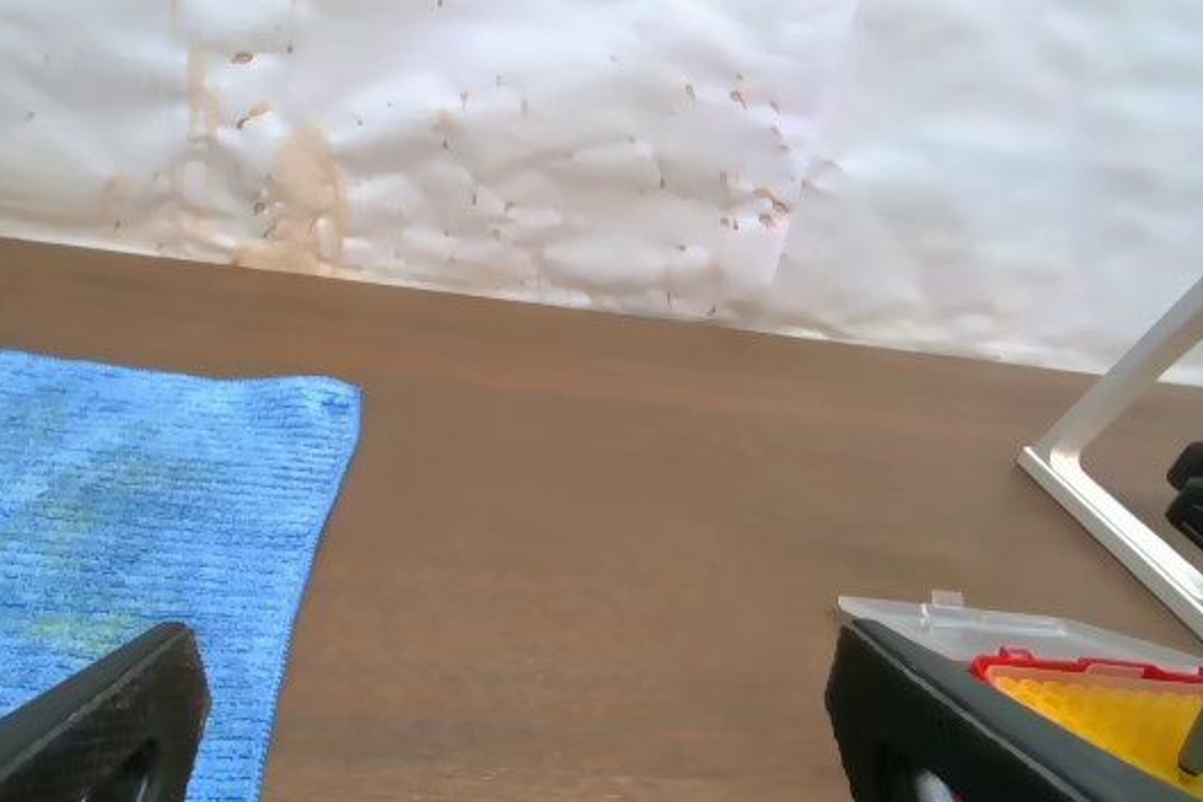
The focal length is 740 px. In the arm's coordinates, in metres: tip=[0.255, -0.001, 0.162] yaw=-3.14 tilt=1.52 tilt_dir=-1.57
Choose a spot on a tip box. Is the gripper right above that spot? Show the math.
Tip box: at (1097, 677)
Spot straight below the gripper: below the picture
Error right in the picture ≈ 0.227 m
Error up in the picture ≈ 0.129 m
Picture right, in the arm's axes = (cos(yaw), sin(yaw)) = (cos(-3.14), sin(-3.14)) = (-1.000, -0.002)
Picture up, in the arm's axes = (-sin(yaw), cos(yaw)) = (0.002, -1.000)
Move = error right × picture right + error up × picture up = 0.227 × (-1.000, -0.002) + 0.129 × (0.002, -1.000) = (-0.227, -0.129) m
Target = tip + move = (0.255, -0.001) + (-0.227, -0.129) = (0.028, -0.130) m
Length of the move = √((-0.227)² + (-0.129)²) = 0.261 m
Lined up (within 0.02 m)? 0.261 ≥ 0.02, so no
